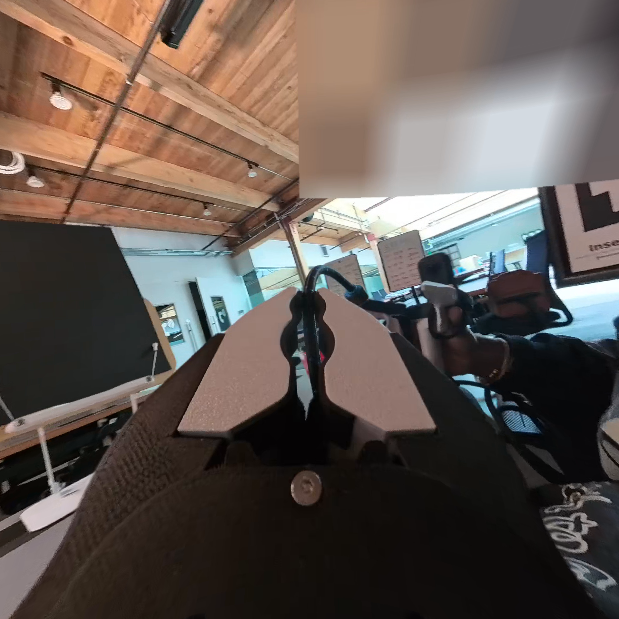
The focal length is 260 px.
**Question:** please estimate depth for the spot at [560, 455]
**Answer:** 0.27m

**Question:** Give me the depth of the spot at [176, 104].
**Answer:** 2.74m

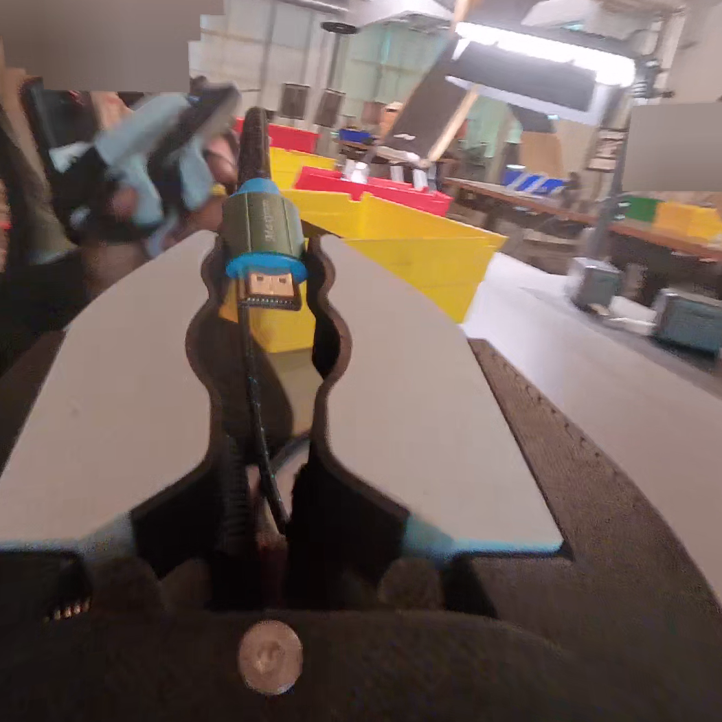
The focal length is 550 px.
**Question:** please estimate depth for the grey table located at [609, 387]
**Answer:** 0.56m

**Question:** Give me the depth of the spot at [311, 145].
**Answer:** 2.09m

